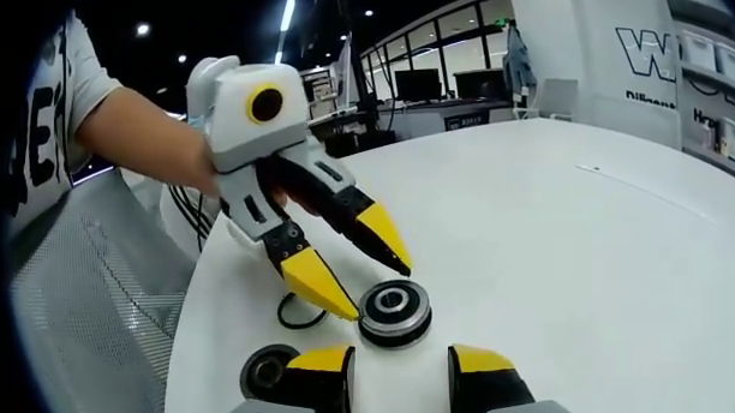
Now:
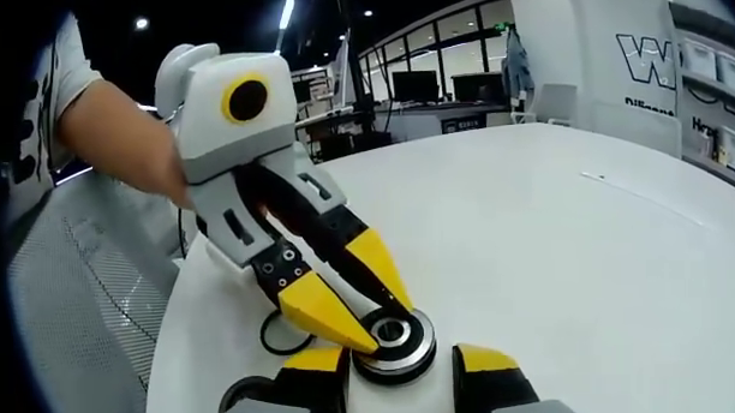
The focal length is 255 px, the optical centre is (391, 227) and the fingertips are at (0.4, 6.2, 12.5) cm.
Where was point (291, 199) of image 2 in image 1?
[309, 183]
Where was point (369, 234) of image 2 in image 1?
[375, 207]
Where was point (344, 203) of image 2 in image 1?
[353, 184]
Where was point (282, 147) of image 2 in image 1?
[297, 142]
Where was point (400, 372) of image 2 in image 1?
[398, 334]
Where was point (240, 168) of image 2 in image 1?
[261, 160]
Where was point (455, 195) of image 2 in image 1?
[456, 188]
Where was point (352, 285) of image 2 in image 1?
[362, 249]
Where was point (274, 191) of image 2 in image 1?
[293, 177]
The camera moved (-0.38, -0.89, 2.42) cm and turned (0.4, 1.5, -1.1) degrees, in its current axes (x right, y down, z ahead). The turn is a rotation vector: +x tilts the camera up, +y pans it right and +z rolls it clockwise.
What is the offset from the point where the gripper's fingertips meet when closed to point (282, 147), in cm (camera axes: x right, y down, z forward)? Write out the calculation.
Match in image 1: (297, 142)
Lens distortion: small
With the camera's turn undone = (297, 142) rotated by (-0.4, -1.5, 1.1) degrees = (291, 141)
Shift in x = 291 − 282 = 9 px, too small to triangulate
Depth ≈ 15.2 cm
Right of the camera ≈ -7.2 cm
Down from the camera ≈ -5.3 cm
From the fingertips = (right, down, depth) − fingertips = (-7.2, -5.3, 15.2) − (0.4, 6.2, 12.5) = (-7.6, -11.5, 2.7) cm
Between the fingers? no
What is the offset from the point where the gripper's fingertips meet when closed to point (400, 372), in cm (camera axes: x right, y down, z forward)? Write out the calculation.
Match in image 1: (398, 334)
Lens distortion: too large to triangulate
Depth ≈ 10.2 cm
Right of the camera ≈ 0.4 cm
Down from the camera ≈ 6.6 cm
From the fingertips = (right, down, depth) − fingertips = (0.4, 6.6, 10.2) − (0.4, 6.2, 12.5) = (0.0, 0.4, -2.3) cm
Between the fingers? yes
